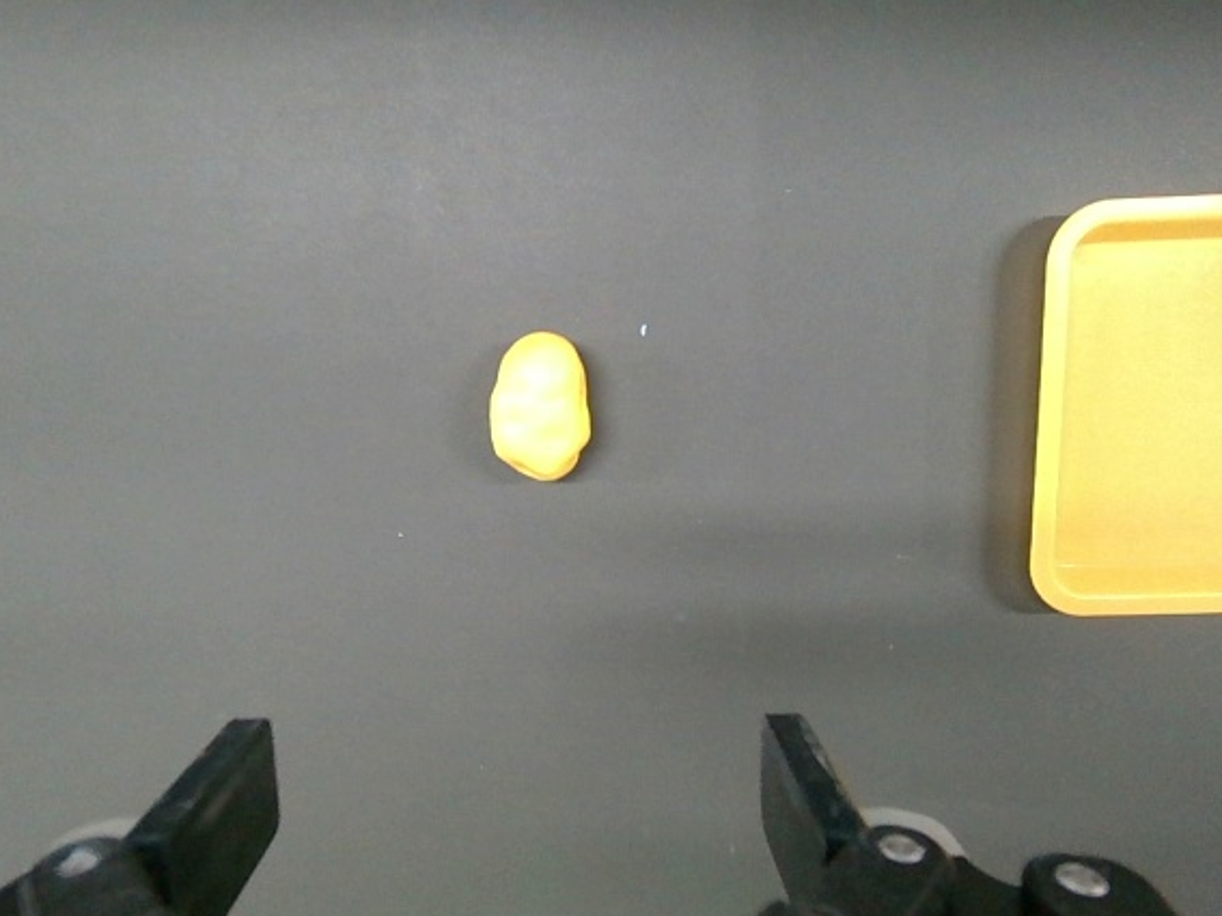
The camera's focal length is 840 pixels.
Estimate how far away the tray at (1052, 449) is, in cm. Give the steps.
True size ≈ 25.9 cm
Opposite edges: (1142, 199), (1142, 613)
Size in the image = 613 - 199 = 414 px
Distance from the camera = focal length * true size / size in the image = 840 * 25.9 / 414 = 52.6 cm
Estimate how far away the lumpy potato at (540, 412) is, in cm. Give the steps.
True size ≈ 9.3 cm
Opposite edges: (532, 333), (547, 481)
Size in the image = sqrt((547 - 532)^2 + (481 - 333)^2) = 149 px
Distance from the camera = focal length * true size / size in the image = 840 * 9.3 / 149 = 52.4 cm
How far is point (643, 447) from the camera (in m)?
0.56
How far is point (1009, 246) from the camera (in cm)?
53.1
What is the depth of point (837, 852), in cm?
11.2
